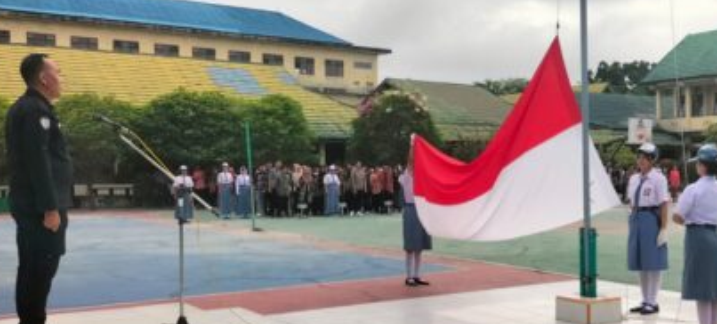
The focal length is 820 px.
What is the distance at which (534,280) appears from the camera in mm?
10839

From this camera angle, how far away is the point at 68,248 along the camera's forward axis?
631 inches

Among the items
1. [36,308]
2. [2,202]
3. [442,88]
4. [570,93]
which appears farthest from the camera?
[442,88]

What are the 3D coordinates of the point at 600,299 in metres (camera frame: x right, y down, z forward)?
(2.35, 1.34, 7.76)

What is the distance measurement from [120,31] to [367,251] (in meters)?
38.8

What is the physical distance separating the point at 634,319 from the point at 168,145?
84.1 feet

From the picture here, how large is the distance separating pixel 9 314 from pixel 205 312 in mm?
2818

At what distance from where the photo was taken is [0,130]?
2916cm

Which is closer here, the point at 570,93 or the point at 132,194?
the point at 570,93

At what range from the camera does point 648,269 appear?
318 inches

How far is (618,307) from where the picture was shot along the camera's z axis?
7844 mm

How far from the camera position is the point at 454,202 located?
869 centimetres

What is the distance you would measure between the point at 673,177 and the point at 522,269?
59.5 ft

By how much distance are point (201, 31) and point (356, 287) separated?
4375 cm

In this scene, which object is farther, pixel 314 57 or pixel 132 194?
pixel 314 57

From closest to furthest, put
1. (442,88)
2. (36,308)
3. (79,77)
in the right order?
(36,308)
(79,77)
(442,88)

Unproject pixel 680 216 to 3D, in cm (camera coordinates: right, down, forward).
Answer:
(270, 45, 667)

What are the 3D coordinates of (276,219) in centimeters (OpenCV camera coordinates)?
(-243, 174, 2473)

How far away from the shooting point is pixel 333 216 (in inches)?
1032

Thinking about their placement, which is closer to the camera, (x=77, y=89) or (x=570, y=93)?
(x=570, y=93)

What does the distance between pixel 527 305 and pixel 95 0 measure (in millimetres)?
48215

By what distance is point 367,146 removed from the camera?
32.7m

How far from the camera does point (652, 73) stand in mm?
52531
